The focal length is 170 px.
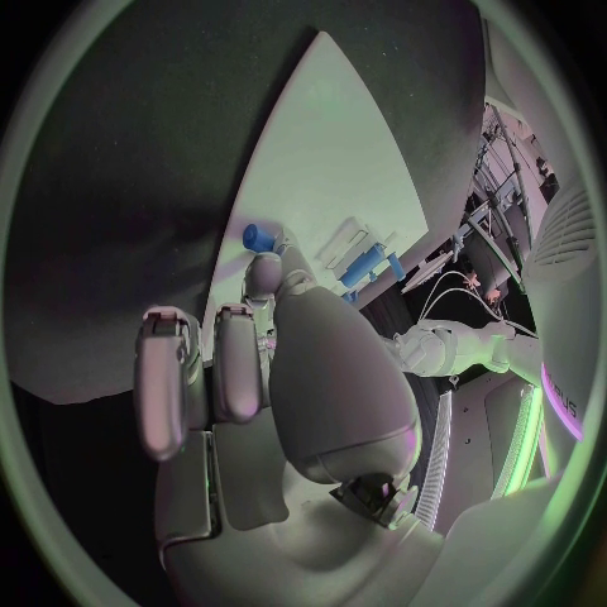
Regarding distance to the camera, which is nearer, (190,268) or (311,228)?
(190,268)

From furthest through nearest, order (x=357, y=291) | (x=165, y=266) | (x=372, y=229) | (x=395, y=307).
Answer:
(x=395, y=307), (x=357, y=291), (x=372, y=229), (x=165, y=266)

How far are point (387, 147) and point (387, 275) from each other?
1.434 feet

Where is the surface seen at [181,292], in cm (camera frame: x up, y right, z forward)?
(0.7, -10.3, 12.8)

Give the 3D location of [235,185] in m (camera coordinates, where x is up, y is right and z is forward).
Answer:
(0.054, -0.036, 0.085)

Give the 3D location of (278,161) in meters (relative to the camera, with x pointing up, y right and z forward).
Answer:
(0.063, -0.011, 0.081)

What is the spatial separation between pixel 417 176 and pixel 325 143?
13.7 cm

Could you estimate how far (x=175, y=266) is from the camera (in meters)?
0.104

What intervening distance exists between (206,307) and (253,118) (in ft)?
0.491

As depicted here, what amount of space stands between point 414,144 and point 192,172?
0.172 meters

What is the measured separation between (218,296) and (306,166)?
0.402 ft

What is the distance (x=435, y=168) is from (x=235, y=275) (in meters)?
0.248

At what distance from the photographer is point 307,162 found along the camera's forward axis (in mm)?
90

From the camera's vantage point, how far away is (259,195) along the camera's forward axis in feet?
0.308

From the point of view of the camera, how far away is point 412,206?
19.2 cm

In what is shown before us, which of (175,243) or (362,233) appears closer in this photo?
(175,243)

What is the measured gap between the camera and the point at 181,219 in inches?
3.23

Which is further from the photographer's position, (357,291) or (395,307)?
(395,307)

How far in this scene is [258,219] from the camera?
10.8cm

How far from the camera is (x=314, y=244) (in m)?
0.165

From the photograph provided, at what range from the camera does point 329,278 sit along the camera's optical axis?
25.2cm

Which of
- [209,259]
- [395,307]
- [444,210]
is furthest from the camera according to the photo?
[395,307]

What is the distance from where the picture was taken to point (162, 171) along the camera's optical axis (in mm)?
56
